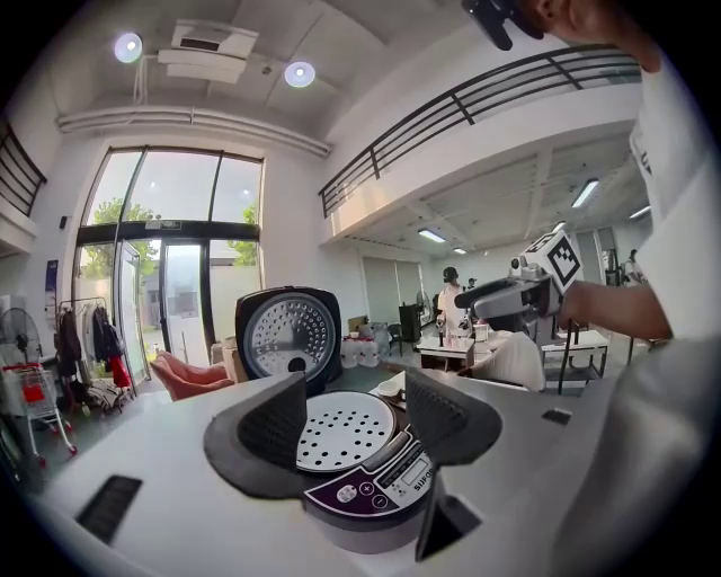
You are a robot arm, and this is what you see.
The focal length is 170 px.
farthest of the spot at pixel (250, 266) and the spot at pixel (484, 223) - The spot at pixel (484, 223)
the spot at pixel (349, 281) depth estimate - 398 centimeters
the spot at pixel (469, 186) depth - 207 centimeters
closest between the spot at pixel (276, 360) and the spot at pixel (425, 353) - The spot at pixel (276, 360)
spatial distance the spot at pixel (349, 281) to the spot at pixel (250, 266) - 214 centimeters
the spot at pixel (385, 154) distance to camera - 221 centimeters
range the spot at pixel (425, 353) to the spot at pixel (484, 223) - 363 centimeters
